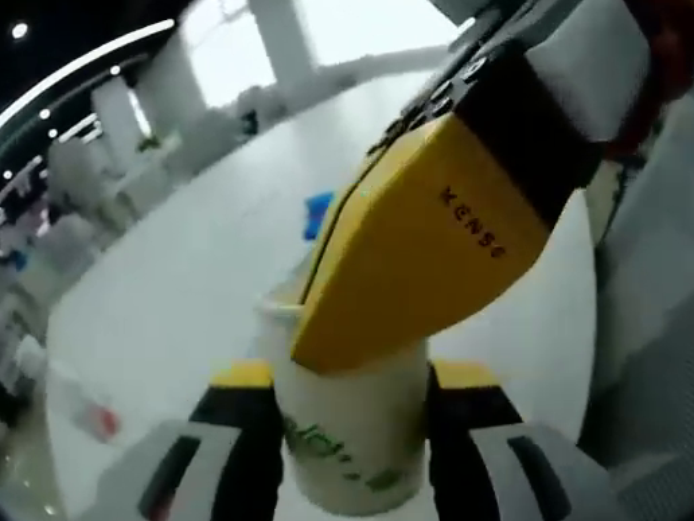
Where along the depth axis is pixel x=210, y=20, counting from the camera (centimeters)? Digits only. 241.7
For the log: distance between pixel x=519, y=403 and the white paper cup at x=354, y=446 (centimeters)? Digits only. 16.4
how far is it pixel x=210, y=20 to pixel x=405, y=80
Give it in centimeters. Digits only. 313.4
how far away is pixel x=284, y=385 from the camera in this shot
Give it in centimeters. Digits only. 8.2
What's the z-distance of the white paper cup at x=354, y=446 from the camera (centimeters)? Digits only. 8.0
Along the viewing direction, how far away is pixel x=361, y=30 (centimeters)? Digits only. 189.6
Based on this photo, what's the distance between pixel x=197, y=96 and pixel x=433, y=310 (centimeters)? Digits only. 489.1
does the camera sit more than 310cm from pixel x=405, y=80 No.
